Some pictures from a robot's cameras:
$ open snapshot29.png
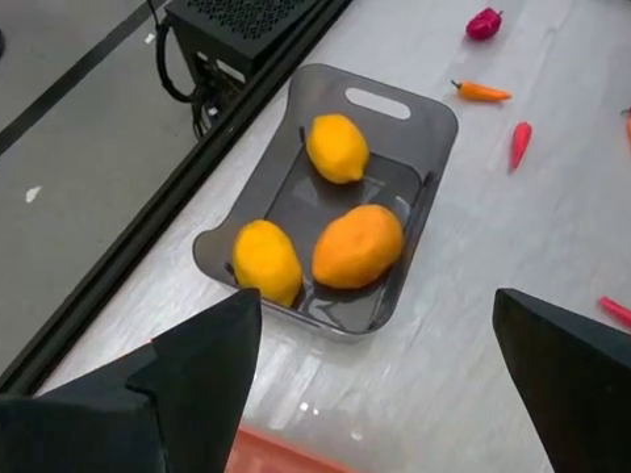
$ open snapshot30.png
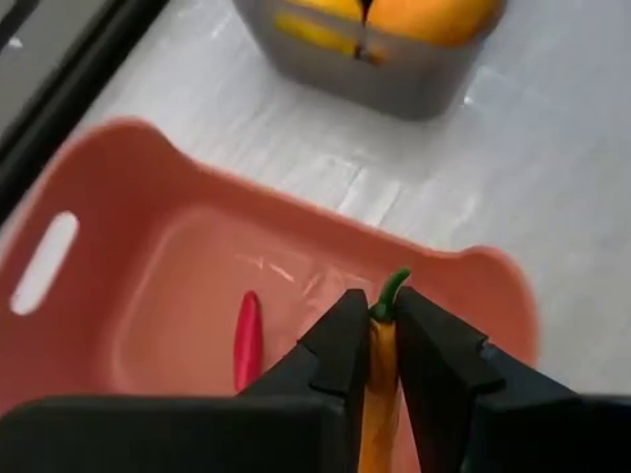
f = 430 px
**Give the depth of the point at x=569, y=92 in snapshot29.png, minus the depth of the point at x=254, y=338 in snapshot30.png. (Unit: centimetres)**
20.7 centimetres

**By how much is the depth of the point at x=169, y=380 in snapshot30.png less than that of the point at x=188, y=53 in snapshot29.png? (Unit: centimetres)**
77.7 centimetres

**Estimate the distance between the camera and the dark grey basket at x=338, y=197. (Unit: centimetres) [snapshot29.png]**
38.6 centimetres

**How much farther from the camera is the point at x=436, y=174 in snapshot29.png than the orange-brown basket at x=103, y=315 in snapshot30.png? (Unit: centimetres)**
8.3 centimetres

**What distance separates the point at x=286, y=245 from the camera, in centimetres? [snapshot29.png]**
32.2 centimetres

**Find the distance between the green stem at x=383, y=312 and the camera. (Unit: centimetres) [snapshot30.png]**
9.5 centimetres

